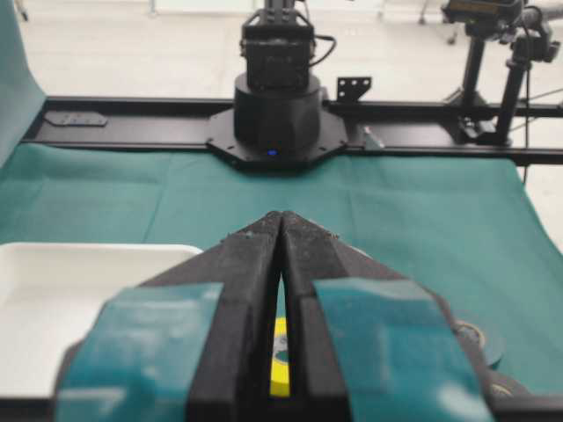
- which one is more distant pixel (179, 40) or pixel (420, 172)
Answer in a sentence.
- In this photo, of pixel (179, 40) and pixel (420, 172), the more distant one is pixel (179, 40).
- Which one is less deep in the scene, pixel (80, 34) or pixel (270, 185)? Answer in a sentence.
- Comparing pixel (80, 34) and pixel (270, 185), the smaller distance from the camera belongs to pixel (270, 185).
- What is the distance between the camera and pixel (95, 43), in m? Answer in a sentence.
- From where the picture was taken, pixel (95, 43) is about 3.54 m away.
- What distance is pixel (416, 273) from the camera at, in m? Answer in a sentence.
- The distance between the camera and pixel (416, 273) comes out to 0.14 m.
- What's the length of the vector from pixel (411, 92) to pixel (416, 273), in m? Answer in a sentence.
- From pixel (411, 92) to pixel (416, 273) it is 2.83 m.
